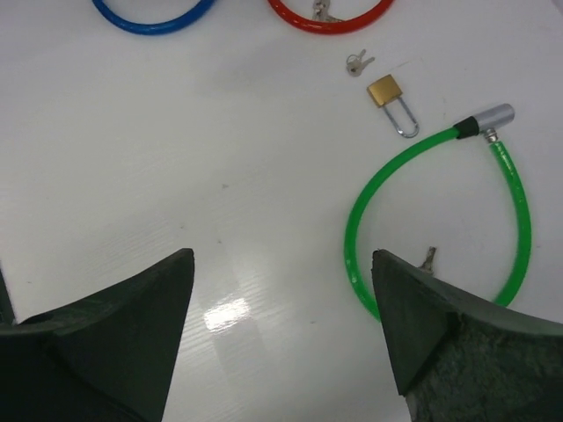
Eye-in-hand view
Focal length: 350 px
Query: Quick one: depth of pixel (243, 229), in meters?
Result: roughly 0.374 meters
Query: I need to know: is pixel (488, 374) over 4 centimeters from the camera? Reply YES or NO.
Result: YES
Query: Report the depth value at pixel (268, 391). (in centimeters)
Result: roughly 35.0 centimeters
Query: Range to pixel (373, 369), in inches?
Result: roughly 13.7 inches
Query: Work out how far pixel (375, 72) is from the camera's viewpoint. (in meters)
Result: roughly 0.393 meters
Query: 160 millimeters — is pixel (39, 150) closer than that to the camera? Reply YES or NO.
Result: NO
